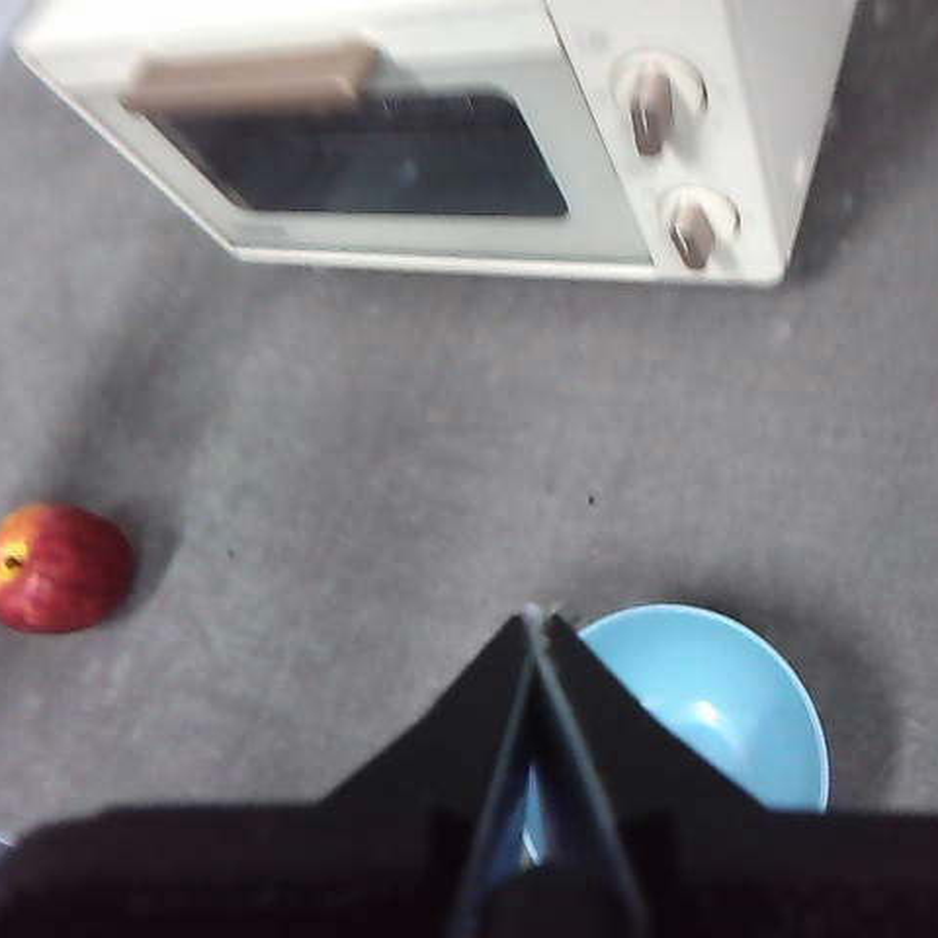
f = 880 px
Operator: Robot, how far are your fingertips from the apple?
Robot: 0.439 m
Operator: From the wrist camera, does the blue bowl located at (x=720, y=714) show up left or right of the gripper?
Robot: right
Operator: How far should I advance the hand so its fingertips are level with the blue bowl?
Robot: 0.200 m
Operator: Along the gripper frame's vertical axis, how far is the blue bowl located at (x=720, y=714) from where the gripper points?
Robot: down: 0.165 m
